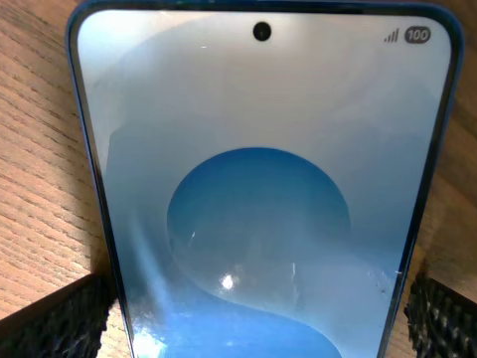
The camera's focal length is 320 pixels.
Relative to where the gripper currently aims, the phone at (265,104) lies 0.2 centimeters right and 5.7 centimeters up.
